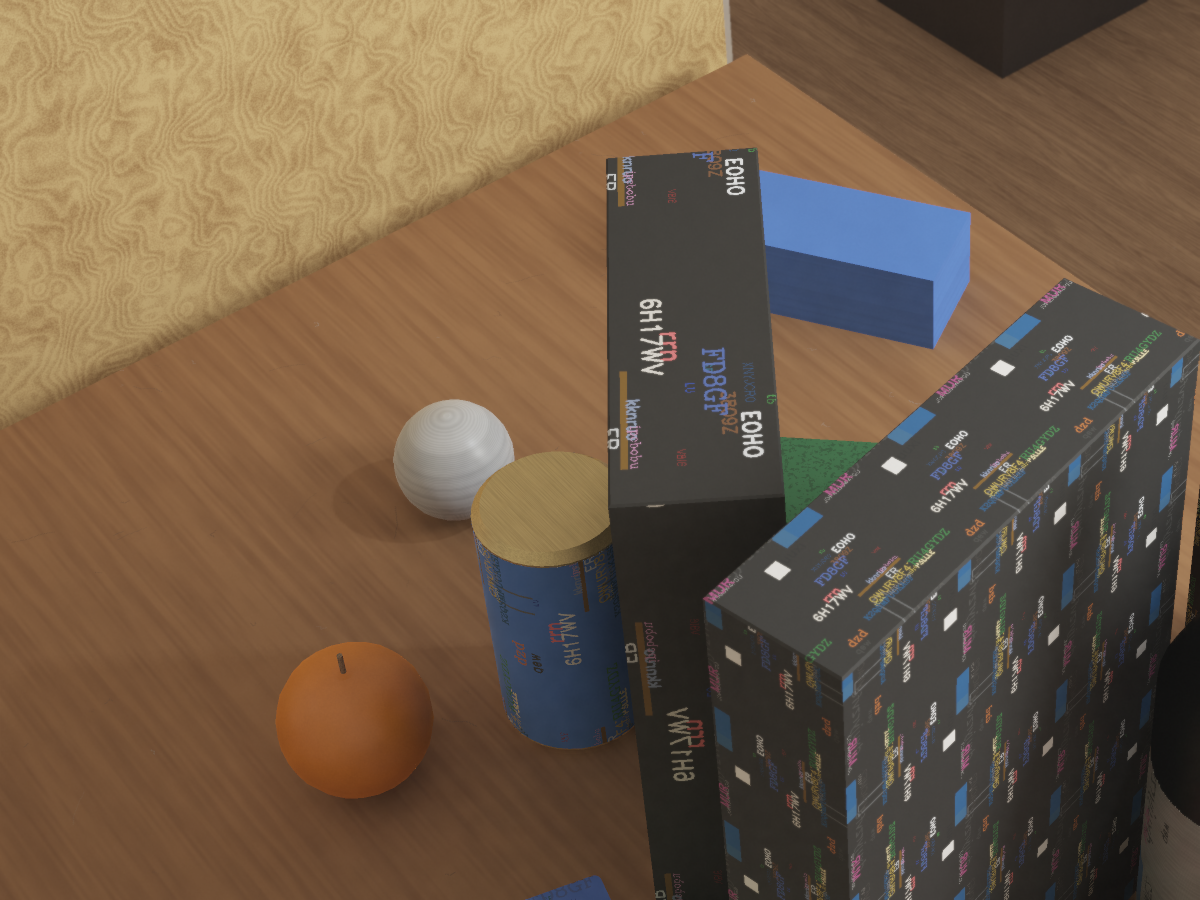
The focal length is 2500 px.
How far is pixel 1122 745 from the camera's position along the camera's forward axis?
0.914 metres

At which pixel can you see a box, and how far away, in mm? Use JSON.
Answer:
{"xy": [686, 465], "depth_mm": 811}

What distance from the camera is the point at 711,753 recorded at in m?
0.885

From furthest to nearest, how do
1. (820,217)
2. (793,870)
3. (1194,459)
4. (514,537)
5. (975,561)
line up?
1. (820,217)
2. (1194,459)
3. (514,537)
4. (793,870)
5. (975,561)

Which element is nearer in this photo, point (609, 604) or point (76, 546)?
point (609, 604)

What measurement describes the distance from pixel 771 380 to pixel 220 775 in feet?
1.220

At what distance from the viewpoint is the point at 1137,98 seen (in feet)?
9.596

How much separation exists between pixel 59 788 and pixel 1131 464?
1.688 feet

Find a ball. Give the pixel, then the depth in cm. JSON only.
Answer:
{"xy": [449, 456], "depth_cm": 114.7}

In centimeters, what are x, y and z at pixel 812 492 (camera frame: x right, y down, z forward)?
(9.7, 1.9, 114.3)

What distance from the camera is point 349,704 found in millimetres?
1031

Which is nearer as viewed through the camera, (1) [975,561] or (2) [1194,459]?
(1) [975,561]

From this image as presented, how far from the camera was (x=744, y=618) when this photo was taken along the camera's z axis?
73.5 cm

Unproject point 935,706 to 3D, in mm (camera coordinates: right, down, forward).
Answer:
(103, 79, 772)

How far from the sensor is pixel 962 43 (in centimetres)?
300.3

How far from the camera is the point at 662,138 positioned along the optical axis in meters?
1.392

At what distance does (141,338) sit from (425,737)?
0.377m

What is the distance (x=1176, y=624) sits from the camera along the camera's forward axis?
110.0 centimetres

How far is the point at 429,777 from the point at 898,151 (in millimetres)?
1927
